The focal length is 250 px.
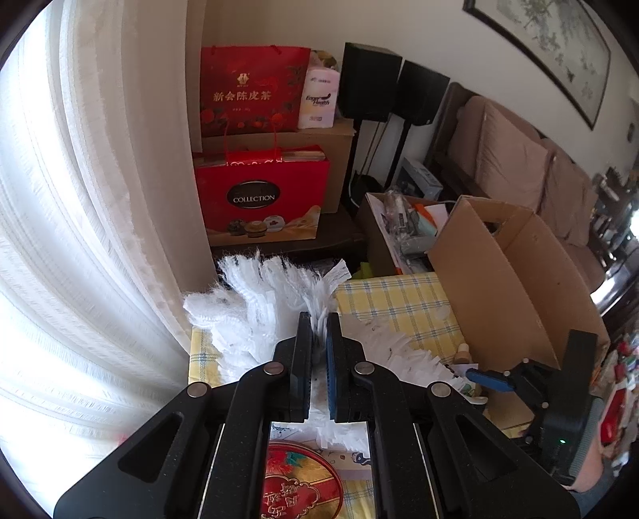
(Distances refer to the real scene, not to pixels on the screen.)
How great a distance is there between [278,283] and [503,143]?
1.076 meters

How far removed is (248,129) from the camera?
475mm

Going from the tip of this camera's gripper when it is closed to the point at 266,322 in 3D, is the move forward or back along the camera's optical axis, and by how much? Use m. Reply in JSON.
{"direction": "back", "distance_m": 0.019}

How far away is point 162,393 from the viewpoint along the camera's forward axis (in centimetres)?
42.1

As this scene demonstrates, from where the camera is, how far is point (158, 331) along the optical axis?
34.6 centimetres

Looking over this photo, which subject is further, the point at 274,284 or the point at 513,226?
the point at 513,226

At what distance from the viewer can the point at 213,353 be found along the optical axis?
10.61 inches

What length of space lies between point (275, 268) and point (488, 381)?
24.5 centimetres

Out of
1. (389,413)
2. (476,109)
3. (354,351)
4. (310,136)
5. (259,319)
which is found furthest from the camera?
(476,109)

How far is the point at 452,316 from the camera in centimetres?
35.0

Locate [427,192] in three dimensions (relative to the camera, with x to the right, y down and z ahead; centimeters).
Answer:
(43.5, -26.0, 88.8)

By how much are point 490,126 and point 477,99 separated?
0.135 meters

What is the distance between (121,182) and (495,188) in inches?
42.35

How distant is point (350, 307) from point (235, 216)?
35.4cm

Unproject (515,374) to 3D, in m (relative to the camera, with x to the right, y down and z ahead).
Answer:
(0.202, 0.119, 0.169)

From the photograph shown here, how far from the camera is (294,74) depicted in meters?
0.410

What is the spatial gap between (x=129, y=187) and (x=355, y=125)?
0.728m

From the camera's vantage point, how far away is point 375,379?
0.067m

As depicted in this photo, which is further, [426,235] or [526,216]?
[426,235]

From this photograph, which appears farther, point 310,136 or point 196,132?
point 310,136

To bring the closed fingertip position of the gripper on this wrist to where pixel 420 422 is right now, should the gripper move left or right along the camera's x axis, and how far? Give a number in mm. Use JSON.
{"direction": "right", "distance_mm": 31}

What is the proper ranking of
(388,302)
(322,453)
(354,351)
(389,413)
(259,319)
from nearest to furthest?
(389,413) → (354,351) → (259,319) → (322,453) → (388,302)

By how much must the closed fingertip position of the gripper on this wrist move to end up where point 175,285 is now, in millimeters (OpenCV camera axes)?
(-170, -2, 130)

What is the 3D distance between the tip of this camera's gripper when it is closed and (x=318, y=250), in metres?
0.537

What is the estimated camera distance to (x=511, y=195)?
778 mm

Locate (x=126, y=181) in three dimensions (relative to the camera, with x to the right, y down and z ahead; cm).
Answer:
(-14.7, -5.9, 14.1)

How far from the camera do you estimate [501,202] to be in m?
0.350
